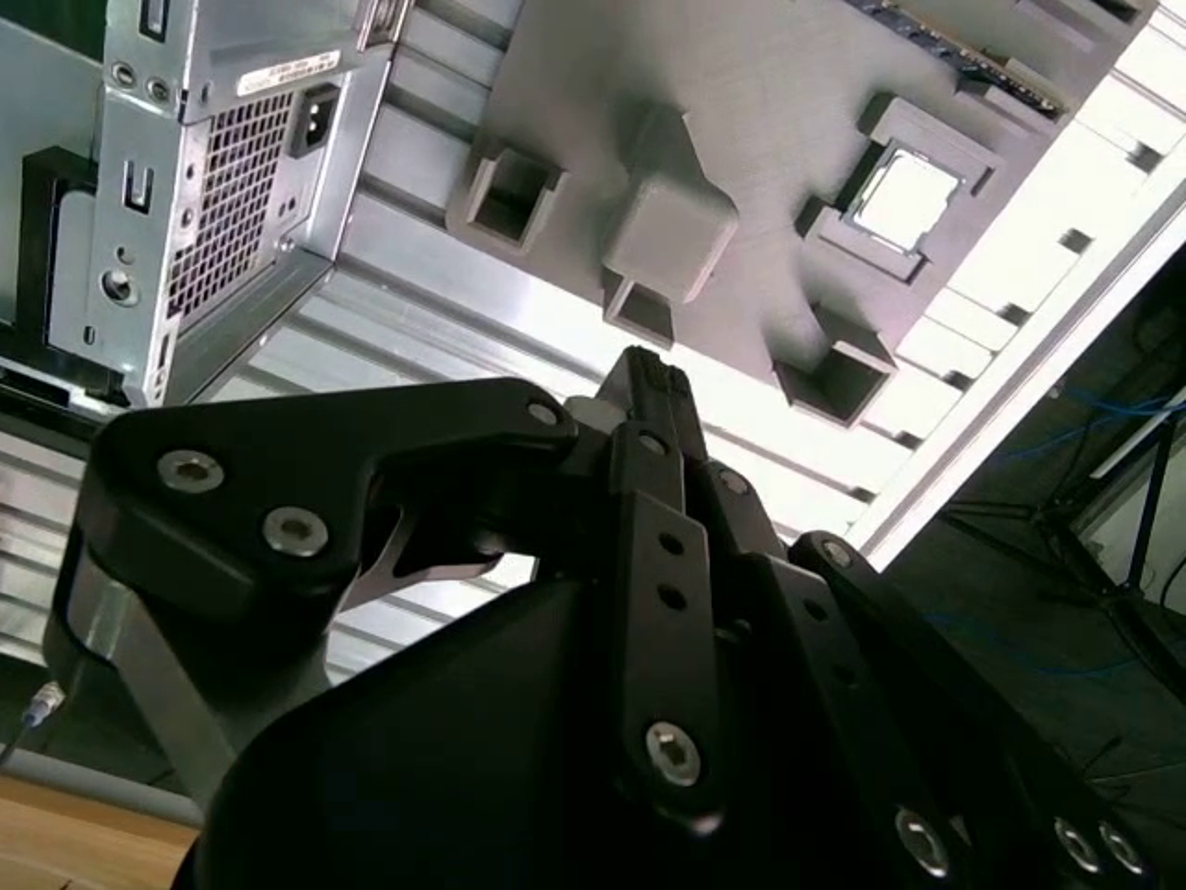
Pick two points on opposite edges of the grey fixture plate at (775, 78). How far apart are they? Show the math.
Physical span ≈ 21.7 cm
Edge pixels: (508, 52), (957, 265)
Apparent span = √((957 - 508)² + (265 - 52)²) = 497 px
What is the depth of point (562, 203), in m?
0.324
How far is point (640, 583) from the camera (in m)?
0.084
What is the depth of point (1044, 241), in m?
0.330
